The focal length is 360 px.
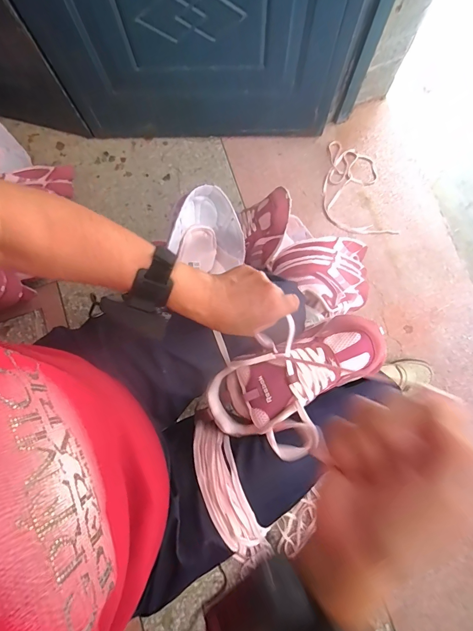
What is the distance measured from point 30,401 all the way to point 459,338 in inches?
41.06

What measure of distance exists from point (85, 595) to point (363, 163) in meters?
1.138

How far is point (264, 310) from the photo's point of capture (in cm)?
37.9

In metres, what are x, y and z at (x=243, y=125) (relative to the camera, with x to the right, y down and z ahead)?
(0.020, -0.523, 1.003)

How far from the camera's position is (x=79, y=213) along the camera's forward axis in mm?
315

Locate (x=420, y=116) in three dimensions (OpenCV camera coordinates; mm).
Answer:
(597, -644, 1177)

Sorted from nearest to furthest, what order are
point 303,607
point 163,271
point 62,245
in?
point 303,607 → point 62,245 → point 163,271

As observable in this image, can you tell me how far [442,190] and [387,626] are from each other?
117.1 centimetres

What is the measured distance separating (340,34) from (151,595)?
1030mm

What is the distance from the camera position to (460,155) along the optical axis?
3.852 feet

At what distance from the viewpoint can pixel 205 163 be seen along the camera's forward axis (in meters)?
1.028

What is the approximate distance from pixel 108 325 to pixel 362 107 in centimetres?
105.4

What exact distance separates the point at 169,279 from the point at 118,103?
78.7 cm

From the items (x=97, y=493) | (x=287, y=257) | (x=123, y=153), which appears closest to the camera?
(x=97, y=493)

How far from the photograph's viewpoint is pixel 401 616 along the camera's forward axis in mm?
845

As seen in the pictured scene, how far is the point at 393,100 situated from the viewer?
44.91 inches

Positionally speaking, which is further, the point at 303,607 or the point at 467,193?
the point at 467,193

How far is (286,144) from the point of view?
105.0 cm

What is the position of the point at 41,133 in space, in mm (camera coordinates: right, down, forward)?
(-566, -530, 1058)

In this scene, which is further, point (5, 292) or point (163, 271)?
point (5, 292)

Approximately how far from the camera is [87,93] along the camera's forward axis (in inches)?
34.95

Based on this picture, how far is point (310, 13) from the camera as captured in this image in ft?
2.365
